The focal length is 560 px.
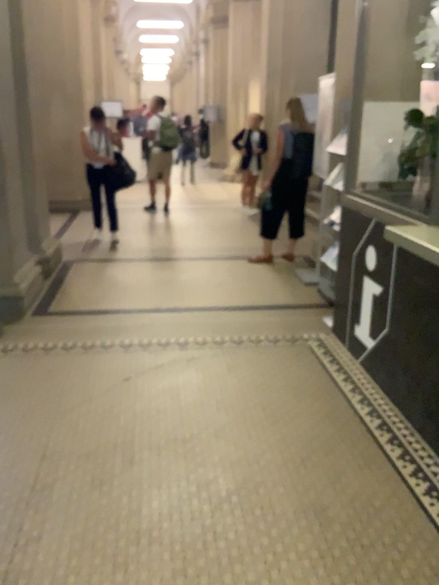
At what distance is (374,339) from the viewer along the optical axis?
3275 millimetres

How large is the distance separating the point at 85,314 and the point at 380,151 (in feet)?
8.02

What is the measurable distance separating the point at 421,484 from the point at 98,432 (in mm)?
1461

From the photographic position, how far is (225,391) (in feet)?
10.3

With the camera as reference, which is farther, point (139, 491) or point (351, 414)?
point (351, 414)

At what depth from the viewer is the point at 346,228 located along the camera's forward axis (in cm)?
375

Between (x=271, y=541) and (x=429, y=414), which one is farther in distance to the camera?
(x=429, y=414)

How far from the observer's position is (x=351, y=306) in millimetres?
3751

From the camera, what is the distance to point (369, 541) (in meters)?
2.05

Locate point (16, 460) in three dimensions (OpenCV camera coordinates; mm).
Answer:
(-892, 738, 2468)

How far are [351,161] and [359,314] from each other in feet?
4.97

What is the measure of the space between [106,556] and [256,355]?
1.87m

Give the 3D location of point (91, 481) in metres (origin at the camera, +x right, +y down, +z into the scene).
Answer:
(-0.53, 0.78, 2.34)

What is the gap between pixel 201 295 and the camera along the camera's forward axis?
4768 millimetres

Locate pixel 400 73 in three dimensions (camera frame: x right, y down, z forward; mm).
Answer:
(1408, -1699, 4308)

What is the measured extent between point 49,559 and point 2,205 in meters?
2.83

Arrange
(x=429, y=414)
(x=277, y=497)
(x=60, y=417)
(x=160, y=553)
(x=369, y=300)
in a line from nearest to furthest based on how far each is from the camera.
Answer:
(x=160, y=553)
(x=277, y=497)
(x=429, y=414)
(x=60, y=417)
(x=369, y=300)

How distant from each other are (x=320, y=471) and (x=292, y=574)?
0.60m

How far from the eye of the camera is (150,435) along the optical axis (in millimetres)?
2689

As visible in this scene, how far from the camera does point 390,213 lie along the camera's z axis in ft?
9.83

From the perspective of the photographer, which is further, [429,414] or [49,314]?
[49,314]

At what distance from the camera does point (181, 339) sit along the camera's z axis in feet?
12.6

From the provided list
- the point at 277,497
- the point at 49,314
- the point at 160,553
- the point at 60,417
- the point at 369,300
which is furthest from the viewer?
the point at 49,314
